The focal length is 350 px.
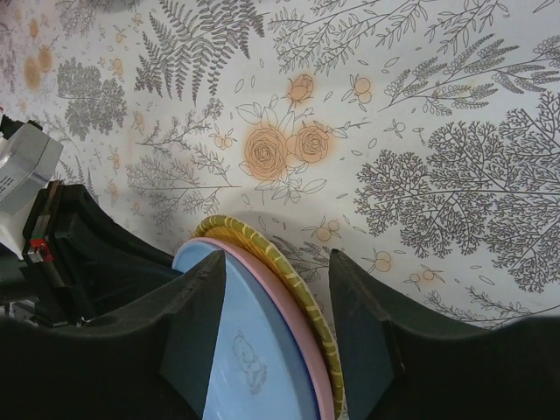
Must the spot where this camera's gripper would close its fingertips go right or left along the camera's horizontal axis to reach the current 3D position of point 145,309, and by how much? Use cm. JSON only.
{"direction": "left", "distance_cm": 3.2}

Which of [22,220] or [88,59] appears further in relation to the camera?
[88,59]

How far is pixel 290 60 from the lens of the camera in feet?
0.797

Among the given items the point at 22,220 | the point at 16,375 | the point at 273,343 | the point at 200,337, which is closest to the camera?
the point at 16,375

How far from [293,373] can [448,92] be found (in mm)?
184

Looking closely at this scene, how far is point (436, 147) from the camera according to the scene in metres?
0.205

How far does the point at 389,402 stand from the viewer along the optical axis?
0.229 feet

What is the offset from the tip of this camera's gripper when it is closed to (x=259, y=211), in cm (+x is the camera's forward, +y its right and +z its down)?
(13.5, -1.6, -2.1)

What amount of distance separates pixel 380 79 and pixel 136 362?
209 millimetres

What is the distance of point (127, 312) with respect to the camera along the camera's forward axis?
8.1 cm

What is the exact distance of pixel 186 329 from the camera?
88mm

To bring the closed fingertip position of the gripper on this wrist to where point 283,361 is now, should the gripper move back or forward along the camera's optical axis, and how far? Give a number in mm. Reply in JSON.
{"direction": "forward", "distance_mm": 46}

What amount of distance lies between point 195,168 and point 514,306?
0.261m

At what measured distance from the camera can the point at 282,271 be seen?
8.46 inches

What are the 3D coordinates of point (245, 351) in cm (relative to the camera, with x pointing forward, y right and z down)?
(27.2, -2.8, 10.9)

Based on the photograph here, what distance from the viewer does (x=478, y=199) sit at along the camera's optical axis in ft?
0.653

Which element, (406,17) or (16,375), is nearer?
(16,375)

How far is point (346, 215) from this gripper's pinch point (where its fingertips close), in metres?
0.109

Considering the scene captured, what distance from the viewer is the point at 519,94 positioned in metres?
0.179

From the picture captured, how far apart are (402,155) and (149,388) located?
19.6cm

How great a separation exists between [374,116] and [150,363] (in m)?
0.200

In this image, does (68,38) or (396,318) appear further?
(68,38)

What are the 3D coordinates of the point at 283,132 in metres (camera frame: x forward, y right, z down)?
(0.258, 0.002, -0.061)

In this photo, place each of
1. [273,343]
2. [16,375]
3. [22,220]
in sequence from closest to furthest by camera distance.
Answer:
[16,375], [273,343], [22,220]

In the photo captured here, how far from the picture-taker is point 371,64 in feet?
0.706

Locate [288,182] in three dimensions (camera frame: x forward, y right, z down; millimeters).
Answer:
(265, 6, -24)

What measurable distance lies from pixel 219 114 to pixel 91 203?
123 mm
